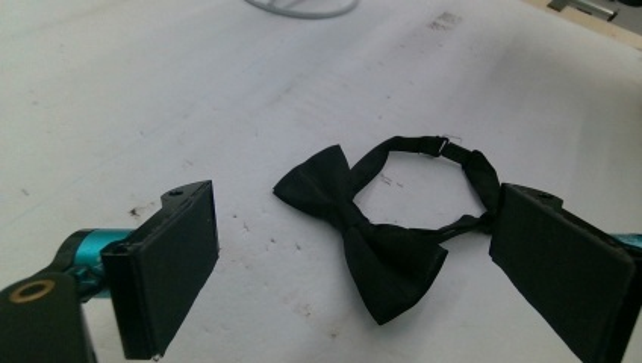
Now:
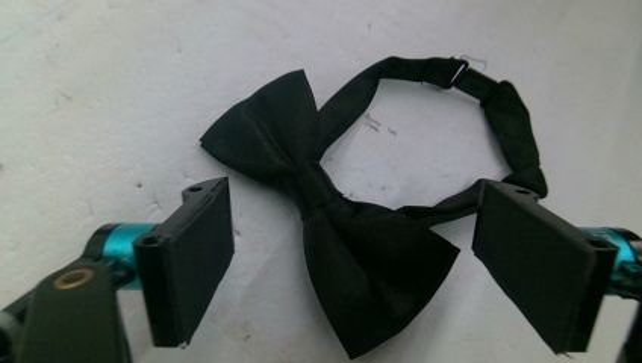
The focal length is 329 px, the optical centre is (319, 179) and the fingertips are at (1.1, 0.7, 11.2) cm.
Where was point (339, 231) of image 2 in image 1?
[368, 240]
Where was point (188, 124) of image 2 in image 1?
[264, 179]
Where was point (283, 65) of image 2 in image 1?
[324, 143]
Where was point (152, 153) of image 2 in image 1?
[242, 197]
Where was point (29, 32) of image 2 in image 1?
[168, 125]
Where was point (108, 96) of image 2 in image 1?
[214, 162]
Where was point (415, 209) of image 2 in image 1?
[421, 231]
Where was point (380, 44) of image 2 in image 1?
[388, 129]
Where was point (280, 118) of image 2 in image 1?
[325, 174]
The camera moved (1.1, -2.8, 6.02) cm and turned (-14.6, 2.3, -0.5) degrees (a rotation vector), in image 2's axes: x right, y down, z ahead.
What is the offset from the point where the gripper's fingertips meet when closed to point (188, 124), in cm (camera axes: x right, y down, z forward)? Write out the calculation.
Same point in image 1: (264, 179)
Lens distortion: small
Corrected for the turn = (264, 179) rotated by (14.6, -2.3, 0.5) degrees = (249, 92)
Parallax in x = 249 - 188 = 61 px
Pixels from centre = 249 - 319 = -70 px
Depth = (focal length * move right - pixels from centre * move ahead) / parallax = (329 * 1.1 - (-70) * 6.02) / 61 = (361.9 - (-421.4)) / 61 = 783.3 / 61 = 12.8 cm
Right of the camera = (x - centre x) * depth / focal length = (188 - 319) * 12.8 / 329 = -5.1 cm
Down from the camera = (y - centre y) * depth / focal length = (124 - 179) * 12.8 / 329 = -2.1 cm
From the fingertips = (right, down, depth) - fingertips = (-5.1, -2.1, 12.8) - (1.1, 0.7, 11.2) = (-6.2, -2.8, 1.6) cm
If I closed now, would that point be between the fingertips? no
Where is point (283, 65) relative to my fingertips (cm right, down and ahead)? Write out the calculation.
Same point in image 1: (324, 143)
Lens distortion: small
Corrected for the turn = (324, 143) rotated by (14.6, -2.3, 0.5) degrees = (311, 54)
Parallax in x = 311 - 283 = 28 px
Pixels from centre = 311 - 319 = -8 px
Depth = (focal length * move right - pixels from centre * move ahead) / parallax = (329 * 1.1 - (-8) * 6.02) / 28 = (361.9 - (-48.16)) / 28 = 410.06 / 28 = 14.6 cm
Right of the camera = (x - centre x) * depth / focal length = (283 - 319) * 14.6 / 329 = -1.6 cm
Down from the camera = (y - centre y) * depth / focal length = (65 - 179) * 14.6 / 329 = -5.1 cm
From the fingertips = (right, down, depth) - fingertips = (-1.6, -5.1, 14.6) - (1.1, 0.7, 11.2) = (-2.7, -5.8, 3.4) cm
If I closed now, would that point be between the fingertips? no
